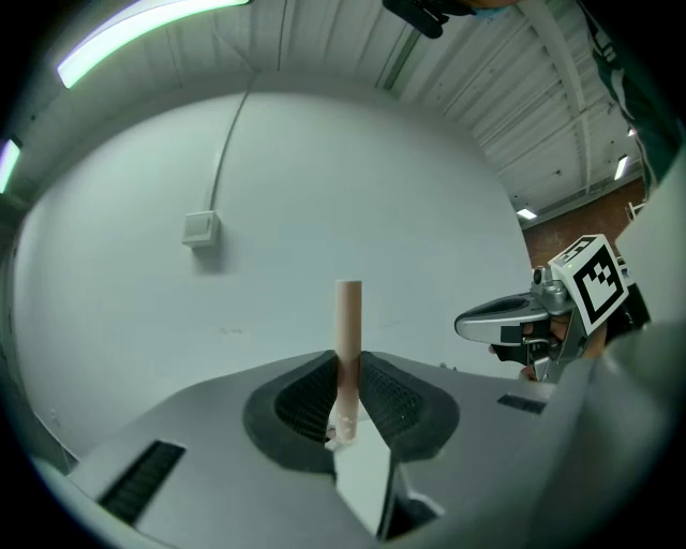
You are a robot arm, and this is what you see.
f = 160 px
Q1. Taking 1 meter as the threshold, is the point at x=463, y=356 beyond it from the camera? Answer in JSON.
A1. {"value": false}

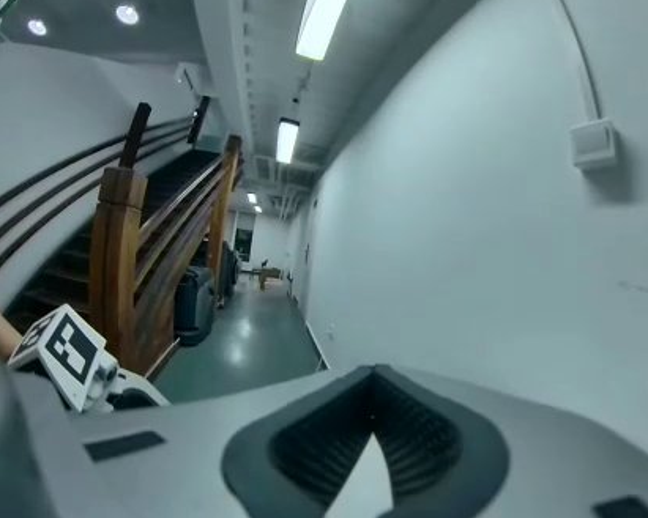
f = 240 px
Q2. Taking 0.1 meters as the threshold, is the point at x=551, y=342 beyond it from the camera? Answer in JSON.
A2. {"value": true}

